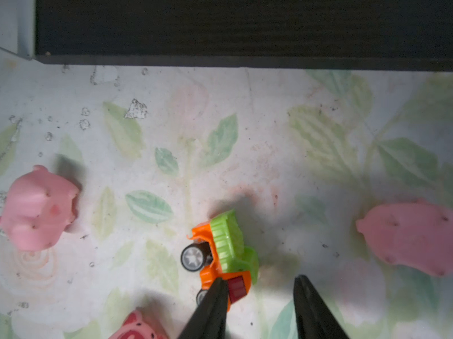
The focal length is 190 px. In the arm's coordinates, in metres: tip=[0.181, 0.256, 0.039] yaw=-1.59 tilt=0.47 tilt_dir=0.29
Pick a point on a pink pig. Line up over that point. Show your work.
Pink pig: at (38, 215)
Spot straight below the gripper: (261, 264)
Error right in the image ≈ -0.136 m
Error up in the image ≈ 0.026 m
Image right, in the arm's axes = (cos(yaw), sin(yaw)) = (cos(-1.59), sin(-1.59)) = (-0.019, -1.000)
Image up, in the arm's axes = (-sin(yaw), cos(yaw)) = (1.000, -0.019)
Move = error right · image right + error up · image up = -0.136 · (-0.019, -1.000) + 0.026 · (1.000, -0.019) = (0.029, 0.136) m
New position = tip + move = (0.181, 0.256) + (0.029, 0.136) = (0.210, 0.392) m
Distance to move = √(0.029² + 0.136²) = 0.139 m
Lined up before moving (within 0.02 m)? 0.139 ≥ 0.02, so no
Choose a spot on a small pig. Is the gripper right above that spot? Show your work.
Small pig: at (136, 326)
Spot straight below the gripper: (261, 264)
Error right in the image ≈ -0.079 m
Error up in the image ≈ -0.041 m
Image right, in the arm's axes = (cos(yaw), sin(yaw)) = (cos(-1.59), sin(-1.59)) = (-0.019, -1.000)
Image up, in the arm's axes = (-sin(yaw), cos(yaw)) = (1.000, -0.019)
Move = error right · image right + error up · image up = -0.079 · (-0.019, -1.000) + (-0.041) · (1.000, -0.019) = (-0.039, 0.080) m
New position = tip + move = (0.181, 0.256) + (-0.039, 0.080) = (0.142, 0.336) m
Distance to move = √((-0.039)² + 0.080²) = 0.089 m
Lined up (within 0.02 m)? 0.089 ≥ 0.02, so no
